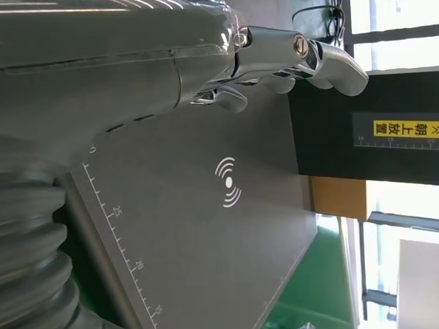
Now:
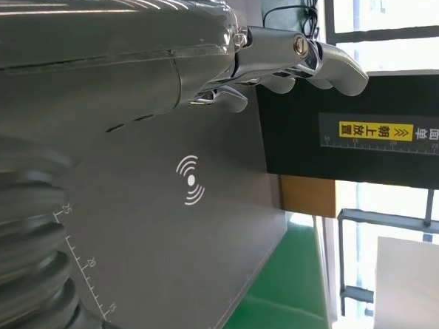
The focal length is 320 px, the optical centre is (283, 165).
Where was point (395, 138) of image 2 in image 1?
[433, 136]
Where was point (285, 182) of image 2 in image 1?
[315, 184]
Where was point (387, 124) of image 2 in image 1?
[424, 122]
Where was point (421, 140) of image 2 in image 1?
out of view
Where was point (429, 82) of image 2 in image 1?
out of view
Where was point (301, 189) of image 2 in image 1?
[331, 191]
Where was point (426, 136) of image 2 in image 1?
out of view
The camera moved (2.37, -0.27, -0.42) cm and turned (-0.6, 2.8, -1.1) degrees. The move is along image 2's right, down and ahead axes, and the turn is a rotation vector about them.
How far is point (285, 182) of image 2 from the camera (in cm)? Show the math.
Same point in image 1: (315, 184)
Lens distortion: small
Corrected for the turn = (315, 184) rotated by (0.6, -2.8, 1.1) degrees = (299, 181)
Shift in x = 299 − 285 = 14 px
Pixels from centre = 299 − 283 = 16 px
Depth = (focal length × move right − pixels from centre × move ahead) ÷ shift = (320 × 2.37 − 16 × (-0.42)) ÷ 14 = (758.4 − (-6.72)) ÷ 14 = 765.12 ÷ 14 = 54.7 cm
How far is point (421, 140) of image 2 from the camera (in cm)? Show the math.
Same point in image 1: out of view, so can't triangulate
Estimated depth ≈ 38.1 cm
